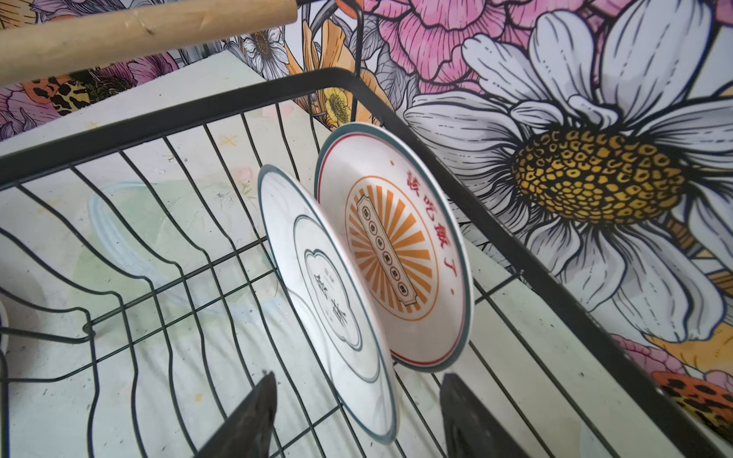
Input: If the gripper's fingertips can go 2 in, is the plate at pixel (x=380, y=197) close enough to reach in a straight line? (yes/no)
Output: No.
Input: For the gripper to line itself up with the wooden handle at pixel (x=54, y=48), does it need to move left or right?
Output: Left.
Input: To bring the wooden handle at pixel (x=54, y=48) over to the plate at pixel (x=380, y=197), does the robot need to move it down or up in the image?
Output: Down.
